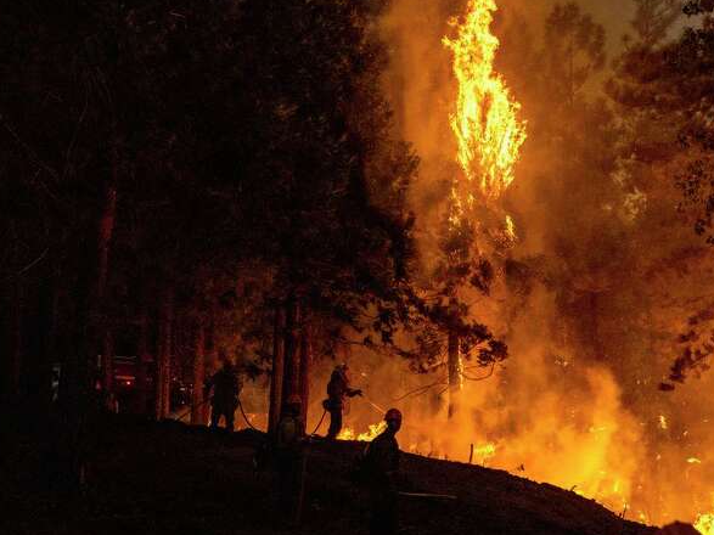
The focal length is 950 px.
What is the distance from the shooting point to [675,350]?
43927 mm

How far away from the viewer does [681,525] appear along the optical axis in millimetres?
3980

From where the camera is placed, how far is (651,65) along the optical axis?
820 inches

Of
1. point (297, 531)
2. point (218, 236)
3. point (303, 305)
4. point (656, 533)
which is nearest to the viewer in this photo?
point (656, 533)

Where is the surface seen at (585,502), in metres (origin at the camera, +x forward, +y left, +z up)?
(21.29, -5.29, -5.45)

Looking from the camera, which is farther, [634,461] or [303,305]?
[634,461]

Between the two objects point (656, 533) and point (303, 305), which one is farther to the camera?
point (303, 305)

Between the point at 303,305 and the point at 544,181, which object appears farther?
the point at 544,181

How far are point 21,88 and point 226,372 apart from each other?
1279 cm

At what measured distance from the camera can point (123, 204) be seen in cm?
1770

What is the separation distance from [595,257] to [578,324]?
12.7 feet

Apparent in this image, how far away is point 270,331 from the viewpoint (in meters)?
31.0

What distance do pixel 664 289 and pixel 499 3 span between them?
1877 cm

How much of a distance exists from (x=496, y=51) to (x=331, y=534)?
140 ft

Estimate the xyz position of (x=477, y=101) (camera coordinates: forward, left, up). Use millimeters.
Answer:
(46956, -6000, 8207)

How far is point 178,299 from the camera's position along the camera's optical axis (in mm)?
28147

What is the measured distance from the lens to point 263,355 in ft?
112

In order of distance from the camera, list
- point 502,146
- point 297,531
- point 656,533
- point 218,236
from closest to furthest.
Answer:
1. point 656,533
2. point 297,531
3. point 218,236
4. point 502,146

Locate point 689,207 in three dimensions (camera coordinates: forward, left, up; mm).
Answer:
(42942, -15410, 2811)

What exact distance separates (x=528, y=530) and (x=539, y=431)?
33.2 meters

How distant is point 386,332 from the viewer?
2434 cm

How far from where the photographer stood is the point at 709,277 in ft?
145

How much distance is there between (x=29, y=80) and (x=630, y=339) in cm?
4213
